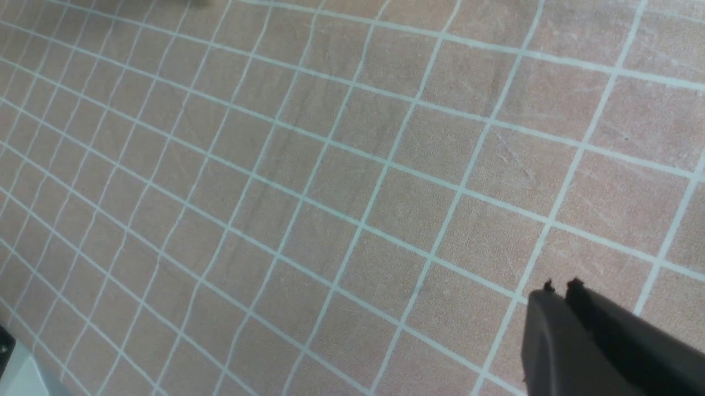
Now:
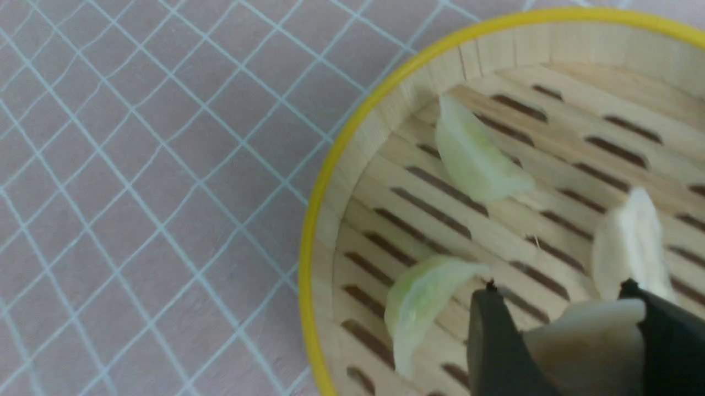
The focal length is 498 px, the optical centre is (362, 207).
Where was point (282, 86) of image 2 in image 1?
out of view
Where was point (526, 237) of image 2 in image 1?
out of view
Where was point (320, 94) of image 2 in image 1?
out of view
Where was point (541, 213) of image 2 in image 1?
out of view
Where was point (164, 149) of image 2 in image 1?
out of view
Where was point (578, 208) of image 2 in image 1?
out of view
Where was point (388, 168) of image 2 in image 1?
out of view
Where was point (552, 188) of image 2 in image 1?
out of view
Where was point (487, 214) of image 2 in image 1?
out of view
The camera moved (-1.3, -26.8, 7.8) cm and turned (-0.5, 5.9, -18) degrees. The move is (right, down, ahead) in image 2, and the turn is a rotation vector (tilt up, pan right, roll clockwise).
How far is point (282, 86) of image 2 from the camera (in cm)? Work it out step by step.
Match in image 1: out of view, so can't triangulate
Depth ~ 39.4 cm
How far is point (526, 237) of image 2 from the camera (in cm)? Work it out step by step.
Match in image 1: out of view, so can't triangulate
Depth ~ 25.6 cm
